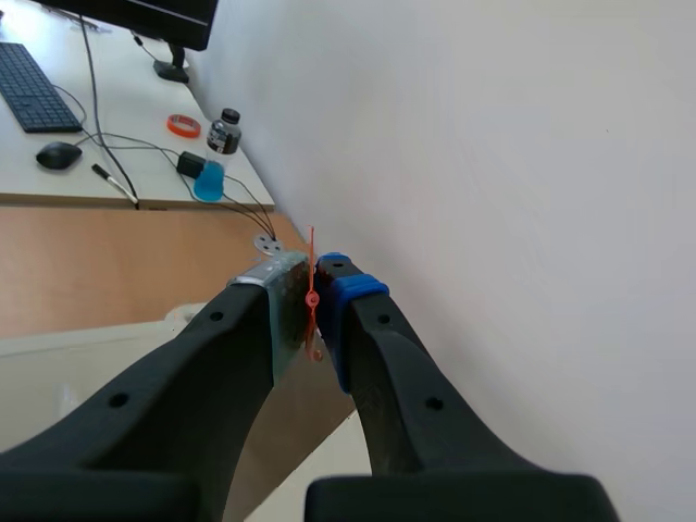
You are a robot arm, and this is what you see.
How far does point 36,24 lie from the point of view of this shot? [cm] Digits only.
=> 123.1
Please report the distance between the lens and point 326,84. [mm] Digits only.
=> 942
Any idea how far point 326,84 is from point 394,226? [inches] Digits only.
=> 14.6
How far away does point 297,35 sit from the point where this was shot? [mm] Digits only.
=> 1007
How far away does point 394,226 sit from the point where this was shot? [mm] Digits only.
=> 829
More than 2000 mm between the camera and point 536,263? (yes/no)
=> No
